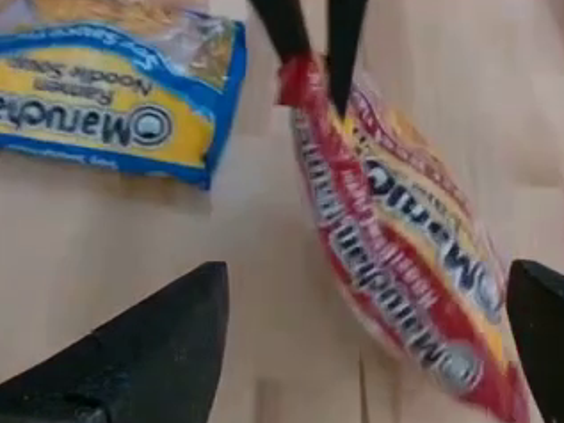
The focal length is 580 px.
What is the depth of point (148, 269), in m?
0.26
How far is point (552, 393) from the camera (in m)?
0.09
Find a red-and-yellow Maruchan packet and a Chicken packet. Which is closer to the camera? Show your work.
Red-and-yellow Maruchan packet: at (420, 274), depth ≈ 18.1 cm
Chicken packet: at (100, 75), depth ≈ 27.3 cm
Compare the depths: 18.1 < 27.3
Closer to the camera: red-and-yellow Maruchan packet
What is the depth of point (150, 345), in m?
0.07
